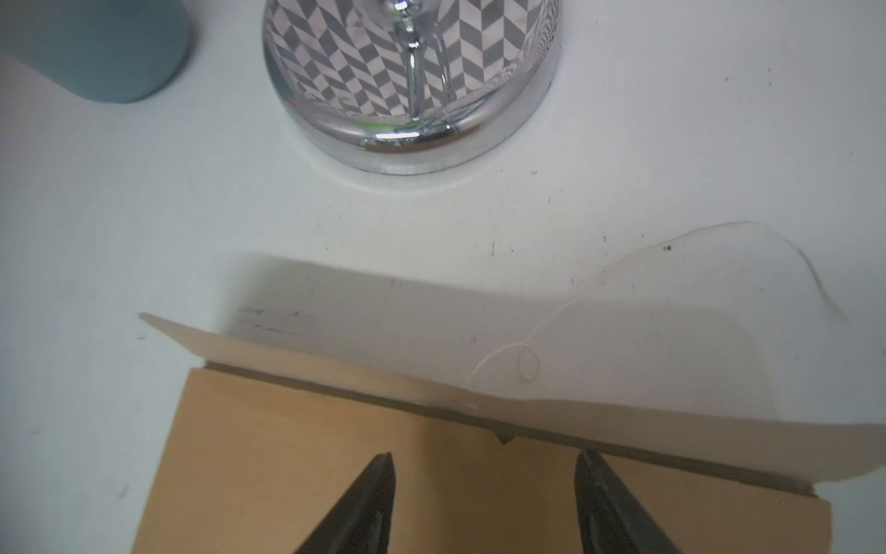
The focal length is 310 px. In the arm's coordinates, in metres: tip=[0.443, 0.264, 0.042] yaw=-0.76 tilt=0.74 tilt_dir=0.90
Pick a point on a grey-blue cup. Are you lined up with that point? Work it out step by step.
Grey-blue cup: at (109, 49)
Going straight down, the gripper lands at: (478, 448)
Offset right in the picture ≈ -0.170 m
Offset up in the picture ≈ 0.161 m
Picture right, in the arm's axes = (cos(yaw), sin(yaw)) = (cos(-0.76), sin(-0.76)) = (0.725, -0.689)
Picture up, in the arm's axes = (-sin(yaw), cos(yaw)) = (0.689, 0.725)
Move = offset right · picture right + offset up · picture up = -0.170 · (0.725, -0.689) + 0.161 · (0.689, 0.725) = (-0.012, 0.234) m
New position = tip + move = (0.443, 0.264) + (-0.012, 0.234) = (0.431, 0.498) m
Distance to move = √((-0.012)² + 0.234²) = 0.234 m
Lined up (within 0.02 m)? 0.234 ≥ 0.02, so no
